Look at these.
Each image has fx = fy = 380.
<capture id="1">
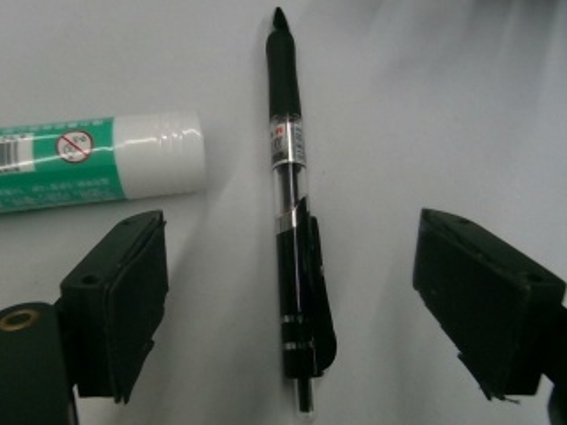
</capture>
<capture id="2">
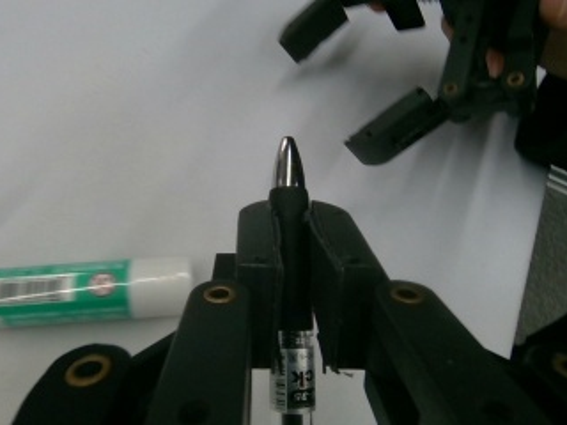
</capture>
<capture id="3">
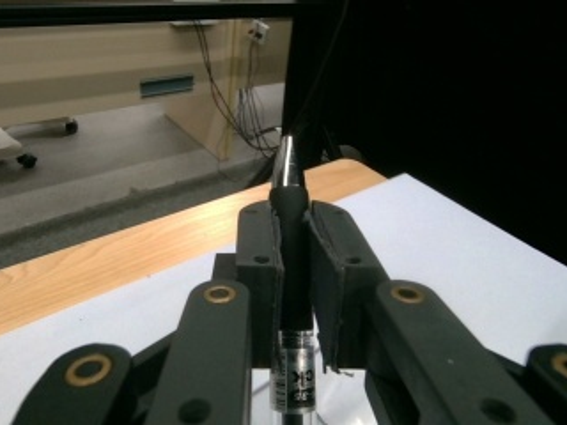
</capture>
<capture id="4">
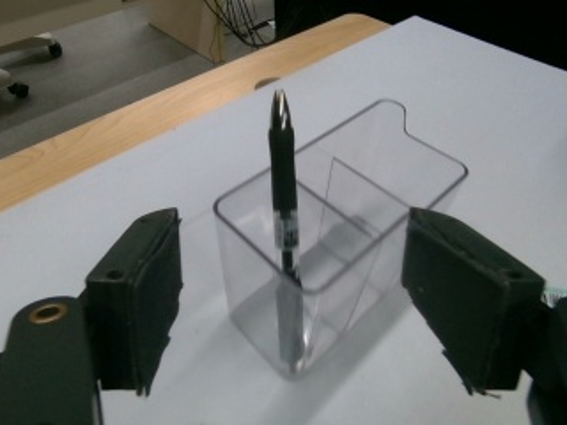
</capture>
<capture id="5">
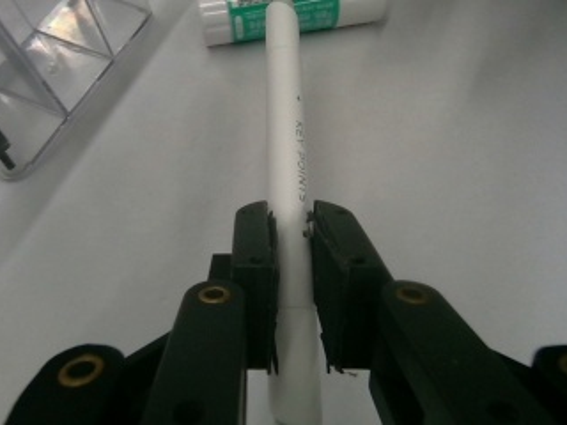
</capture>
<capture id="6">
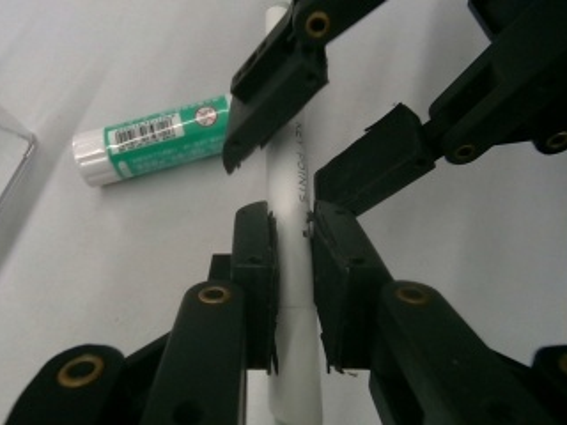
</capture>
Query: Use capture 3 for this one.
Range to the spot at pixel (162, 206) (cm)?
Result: 144 cm
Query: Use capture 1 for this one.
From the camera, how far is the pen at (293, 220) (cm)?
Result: 12 cm
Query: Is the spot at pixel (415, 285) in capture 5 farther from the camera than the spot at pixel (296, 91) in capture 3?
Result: no
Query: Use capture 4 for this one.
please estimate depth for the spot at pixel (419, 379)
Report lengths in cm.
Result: 22 cm
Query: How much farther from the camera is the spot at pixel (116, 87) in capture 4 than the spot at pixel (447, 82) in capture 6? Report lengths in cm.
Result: 133 cm
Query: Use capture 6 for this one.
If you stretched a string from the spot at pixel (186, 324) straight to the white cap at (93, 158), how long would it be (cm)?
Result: 13 cm
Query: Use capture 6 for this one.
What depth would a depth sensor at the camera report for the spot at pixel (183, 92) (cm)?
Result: 20 cm
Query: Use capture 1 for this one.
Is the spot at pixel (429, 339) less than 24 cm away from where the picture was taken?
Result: yes
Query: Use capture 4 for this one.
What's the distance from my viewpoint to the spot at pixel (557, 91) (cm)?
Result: 44 cm
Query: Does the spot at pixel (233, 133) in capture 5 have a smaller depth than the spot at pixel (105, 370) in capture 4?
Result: no
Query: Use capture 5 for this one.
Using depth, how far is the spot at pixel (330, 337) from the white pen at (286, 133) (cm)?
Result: 5 cm
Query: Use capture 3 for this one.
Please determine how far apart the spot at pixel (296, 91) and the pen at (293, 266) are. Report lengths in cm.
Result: 144 cm
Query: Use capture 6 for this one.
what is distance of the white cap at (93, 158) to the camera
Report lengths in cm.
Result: 16 cm
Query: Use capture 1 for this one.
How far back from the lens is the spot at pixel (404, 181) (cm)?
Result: 15 cm
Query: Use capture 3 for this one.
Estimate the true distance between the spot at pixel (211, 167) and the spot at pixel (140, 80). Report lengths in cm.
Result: 51 cm
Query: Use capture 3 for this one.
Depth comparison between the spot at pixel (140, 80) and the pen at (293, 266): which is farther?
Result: the spot at pixel (140, 80)
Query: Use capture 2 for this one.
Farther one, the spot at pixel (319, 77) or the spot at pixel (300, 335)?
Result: the spot at pixel (319, 77)
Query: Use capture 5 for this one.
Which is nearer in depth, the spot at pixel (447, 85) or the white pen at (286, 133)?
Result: the white pen at (286, 133)
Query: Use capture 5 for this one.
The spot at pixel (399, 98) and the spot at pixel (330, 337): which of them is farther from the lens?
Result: the spot at pixel (399, 98)
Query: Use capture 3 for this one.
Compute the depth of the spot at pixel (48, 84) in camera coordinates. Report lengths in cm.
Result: 113 cm
